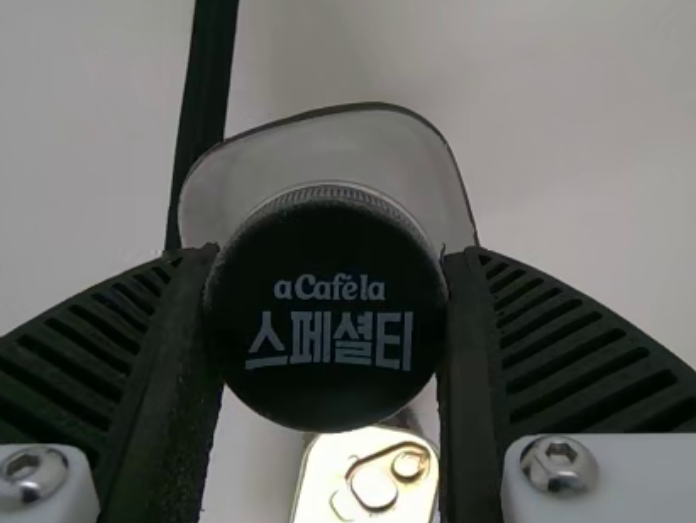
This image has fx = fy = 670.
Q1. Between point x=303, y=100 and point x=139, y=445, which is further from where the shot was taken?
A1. point x=303, y=100

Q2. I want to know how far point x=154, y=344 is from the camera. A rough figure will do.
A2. about 95 mm

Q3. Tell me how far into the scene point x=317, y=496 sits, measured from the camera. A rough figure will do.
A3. about 266 mm

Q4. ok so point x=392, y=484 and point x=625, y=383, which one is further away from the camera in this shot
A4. point x=392, y=484

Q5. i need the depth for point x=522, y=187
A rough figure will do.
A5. about 298 mm

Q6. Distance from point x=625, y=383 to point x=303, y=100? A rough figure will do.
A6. about 234 mm

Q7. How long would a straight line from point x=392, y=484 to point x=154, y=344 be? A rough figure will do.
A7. about 192 mm

